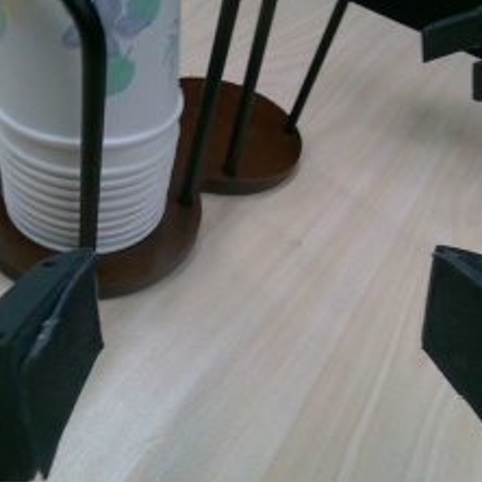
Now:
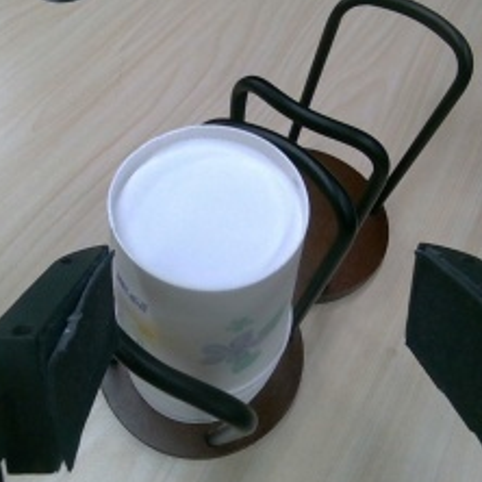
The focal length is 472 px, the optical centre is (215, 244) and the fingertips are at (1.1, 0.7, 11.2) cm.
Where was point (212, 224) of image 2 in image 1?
out of view
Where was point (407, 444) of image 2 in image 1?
[304, 318]
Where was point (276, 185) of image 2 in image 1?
out of view
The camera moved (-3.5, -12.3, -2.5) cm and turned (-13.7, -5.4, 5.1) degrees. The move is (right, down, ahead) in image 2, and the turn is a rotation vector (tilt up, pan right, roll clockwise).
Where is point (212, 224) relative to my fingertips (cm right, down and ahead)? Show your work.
In image 1: out of view, so can't triangulate
Estimated depth ≈ 13.6 cm
Right of the camera = (x − centre x) × depth / focal length = (212 − 215) × 13.6 / 472 = -0.1 cm
Down from the camera = (y − centre y) × depth / focal length = (224 − 244) × 13.6 / 472 = -0.6 cm
From the fingertips = (right, down, depth) − fingertips = (-0.1, -0.6, 13.6) − (1.1, 0.7, 11.2) = (-1.2, -1.3, 2.4) cm
Is that point where the fingertips would close? no
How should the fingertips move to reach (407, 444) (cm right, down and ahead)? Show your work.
In image 1: (304, 318)
Lens distortion: small
Without the rotation = (304, 318) rotated by (13.7, 5.4, -5.1) degrees = (352, 195)
Shift in y = 195 − 444 = -249 px
Pixels from centre = 195 − 244 = -49 px
Depth = (focal length × move down − pixels from centre × move ahead) / shift = (472 × (-12.3) − (-49) × (-2.5)) / (-249) = (-5805.6 − 122.5) / (-249) = -5928.1 / (-249) = 23.8 cm
Right of the camera ≈ 9.8 cm
Down from the camera ≈ 10.2 cm
From the fingertips = (right, down, depth) − fingertips = (9.8, 10.2, 23.8) − (1.1, 0.7, 11.2) = (8.7, 9.5, 12.6) cm
Is that point where the fingertips would close? no
